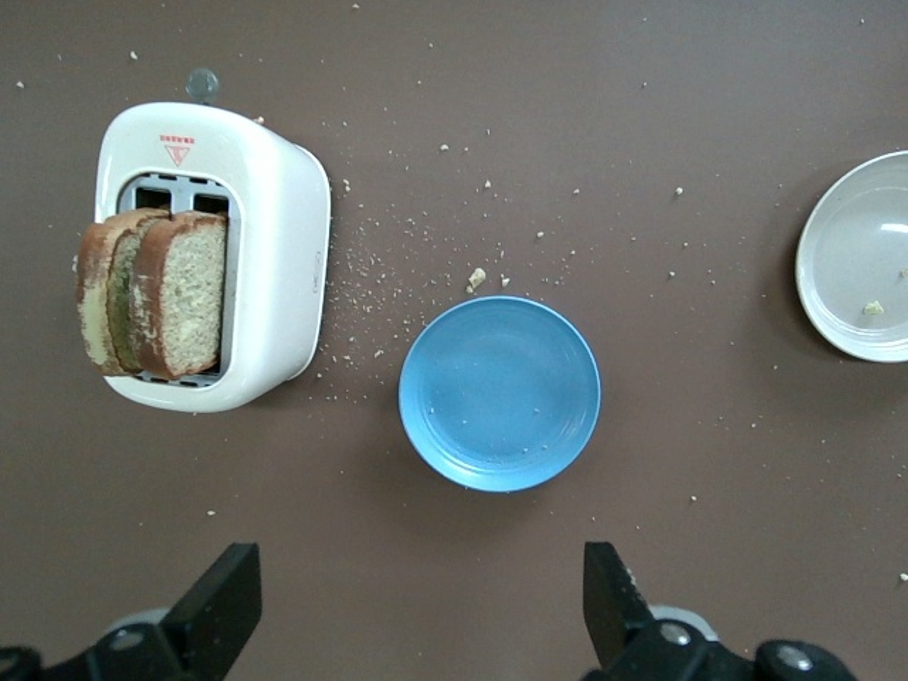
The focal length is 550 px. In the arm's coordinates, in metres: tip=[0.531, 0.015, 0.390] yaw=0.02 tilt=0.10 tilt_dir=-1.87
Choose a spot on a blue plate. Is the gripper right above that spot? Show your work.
Blue plate: at (500, 379)
Spot straight below the gripper: (460, 339)
Offset right in the picture ≈ 0.039 m
Offset up in the picture ≈ -0.042 m
Picture right, in the arm's axes = (cos(yaw), sin(yaw)) = (cos(0.02), sin(0.02)) = (1.000, 0.020)
Picture up, in the arm's axes = (-sin(yaw), cos(yaw)) = (-0.020, 1.000)
Move = offset right * picture right + offset up * picture up = 0.039 * (1.000, 0.020) + (-0.042) * (-0.020, 1.000) = (0.040, -0.041) m
Goal = tip + move = (0.531, 0.015) + (0.040, -0.041) = (0.571, -0.026) m
Length of the move = sqrt(0.040^2 + (-0.041)^2) = 0.057 m
Lined up (within 0.02 m)? 0.057 >= 0.02, so no
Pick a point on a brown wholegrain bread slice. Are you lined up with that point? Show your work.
Brown wholegrain bread slice: at (108, 247)
Spot straight below the gripper: (460, 339)
Offset right in the picture ≈ -0.202 m
Offset up in the picture ≈ 0.094 m
Picture right, in the arm's axes = (cos(yaw), sin(yaw)) = (cos(0.02), sin(0.02)) = (1.000, 0.020)
Picture up, in the arm's axes = (-sin(yaw), cos(yaw)) = (-0.020, 1.000)
Move = offset right * picture right + offset up * picture up = -0.202 * (1.000, 0.020) + 0.094 * (-0.020, 1.000) = (-0.204, 0.090) m
Goal = tip + move = (0.531, 0.015) + (-0.204, 0.090) = (0.327, 0.105) m
Length of the move = sqrt((-0.204)^2 + 0.090^2) = 0.223 m
Lined up (within 0.02 m)? 0.223 >= 0.02, so no
